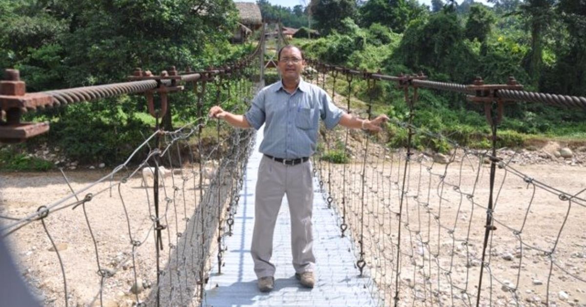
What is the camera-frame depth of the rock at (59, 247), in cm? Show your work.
Edge pixels: (48, 248), (67, 247)
Actual span across the line of sight ≈ 17.5 cm
Span in pixels = √((67 - 48)² + (248 - 247)²) = 19 px
Focal length ≈ 500 px
Depth = focal length × actual span / span in pixels = 500 × 17.5 / 19 = 460.5 cm
